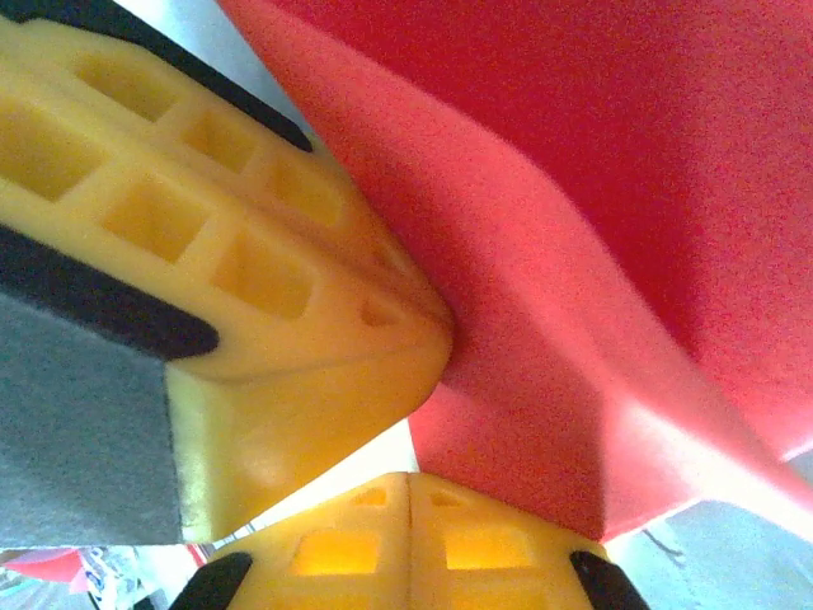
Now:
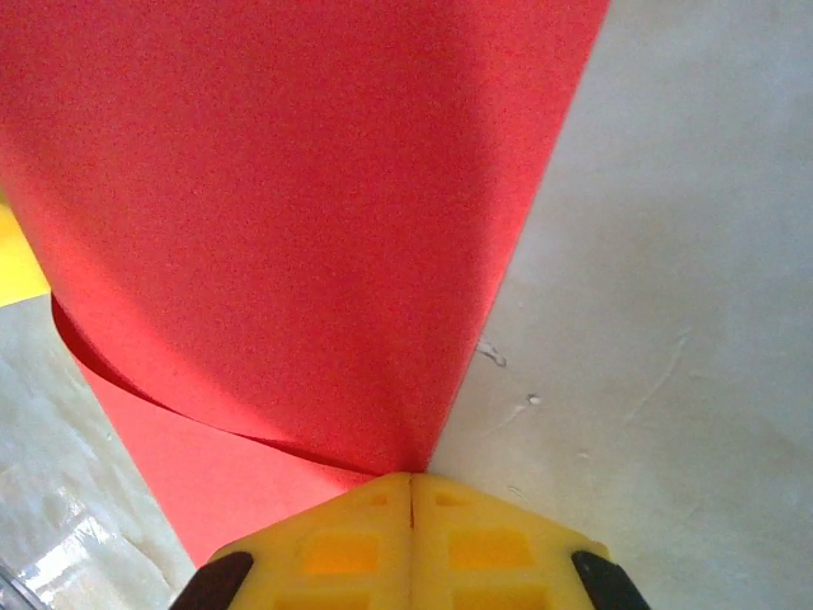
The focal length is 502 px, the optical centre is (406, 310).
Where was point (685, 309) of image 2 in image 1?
out of view
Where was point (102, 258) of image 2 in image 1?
out of view
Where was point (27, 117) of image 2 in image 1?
out of view
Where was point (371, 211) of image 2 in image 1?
out of view
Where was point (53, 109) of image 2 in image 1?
out of view
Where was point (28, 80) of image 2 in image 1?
out of view
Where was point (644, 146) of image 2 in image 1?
out of view
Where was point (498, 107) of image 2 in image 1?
out of view
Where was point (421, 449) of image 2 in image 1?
moved
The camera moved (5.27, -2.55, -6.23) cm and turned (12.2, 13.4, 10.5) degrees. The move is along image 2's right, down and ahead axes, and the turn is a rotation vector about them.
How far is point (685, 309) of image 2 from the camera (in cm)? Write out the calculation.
Same point in image 1: out of view, so can't triangulate
Depth ≈ 6.3 cm
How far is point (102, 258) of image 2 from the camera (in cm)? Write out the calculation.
Same point in image 1: out of view, so can't triangulate
Depth ≈ 11.7 cm
